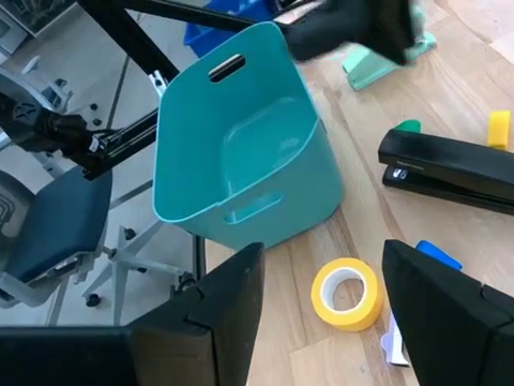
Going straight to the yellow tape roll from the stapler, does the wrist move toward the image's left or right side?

left

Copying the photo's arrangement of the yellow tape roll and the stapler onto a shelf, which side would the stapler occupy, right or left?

right

